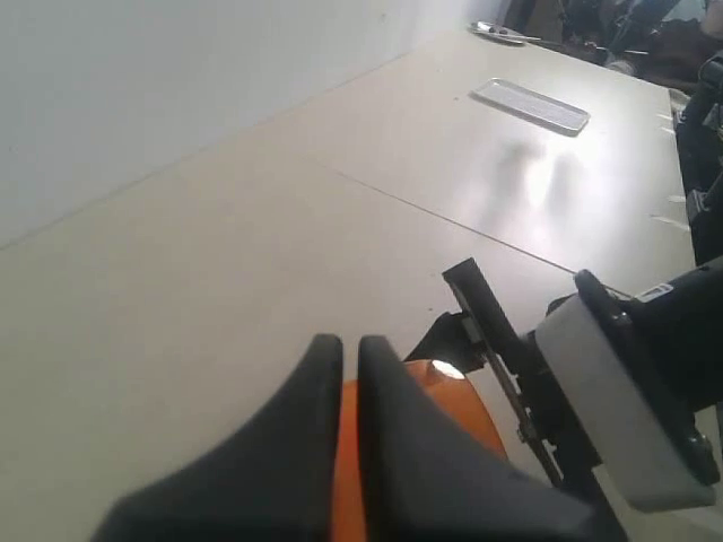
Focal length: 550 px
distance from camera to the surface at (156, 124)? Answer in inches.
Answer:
24.3 inches
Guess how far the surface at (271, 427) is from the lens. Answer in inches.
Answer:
3.0 inches
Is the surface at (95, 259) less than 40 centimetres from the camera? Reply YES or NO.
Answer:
NO
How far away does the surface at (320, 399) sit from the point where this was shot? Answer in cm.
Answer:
8.6 centimetres
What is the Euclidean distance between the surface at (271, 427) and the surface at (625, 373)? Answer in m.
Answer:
0.163 metres
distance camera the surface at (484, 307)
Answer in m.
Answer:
0.281 metres
